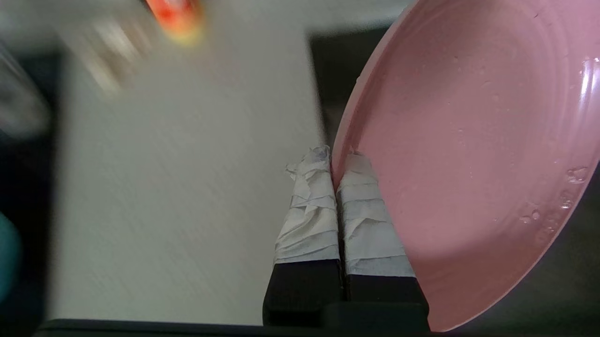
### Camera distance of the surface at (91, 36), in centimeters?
34.5 centimeters

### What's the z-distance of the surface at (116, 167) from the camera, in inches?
12.6 inches

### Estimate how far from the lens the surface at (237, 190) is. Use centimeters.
31.5 centimeters

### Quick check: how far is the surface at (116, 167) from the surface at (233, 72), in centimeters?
16.3 centimeters

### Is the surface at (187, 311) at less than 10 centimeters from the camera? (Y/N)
N

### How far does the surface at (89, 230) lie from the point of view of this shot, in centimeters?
30.6 centimeters

